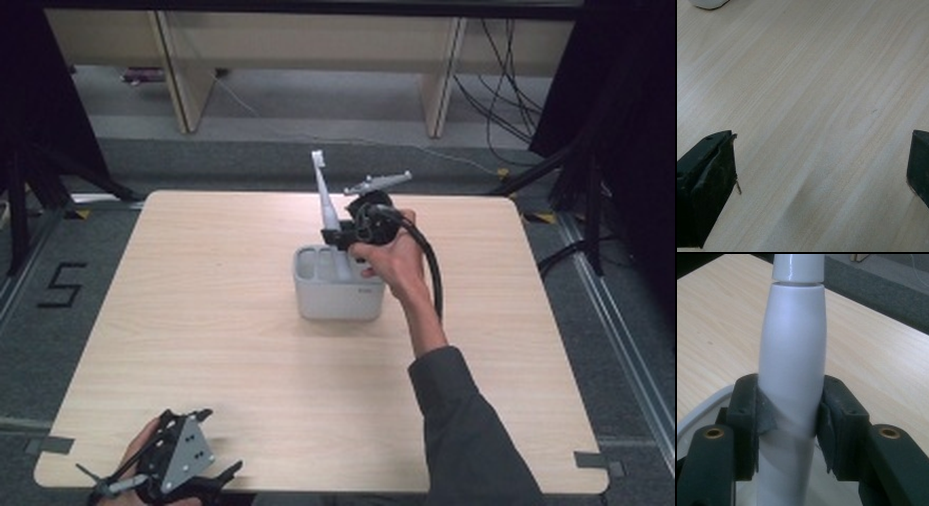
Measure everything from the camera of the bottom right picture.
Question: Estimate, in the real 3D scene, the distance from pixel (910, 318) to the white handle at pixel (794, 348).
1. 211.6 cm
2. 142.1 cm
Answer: 2

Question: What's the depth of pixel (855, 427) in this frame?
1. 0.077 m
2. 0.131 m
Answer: 1

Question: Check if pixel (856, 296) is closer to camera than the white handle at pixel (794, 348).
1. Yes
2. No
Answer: 2

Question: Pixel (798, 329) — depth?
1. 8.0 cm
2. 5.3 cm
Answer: 1

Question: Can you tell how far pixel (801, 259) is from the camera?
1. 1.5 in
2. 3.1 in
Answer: 2

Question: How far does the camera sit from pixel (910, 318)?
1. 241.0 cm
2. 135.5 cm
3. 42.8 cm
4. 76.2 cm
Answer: 2

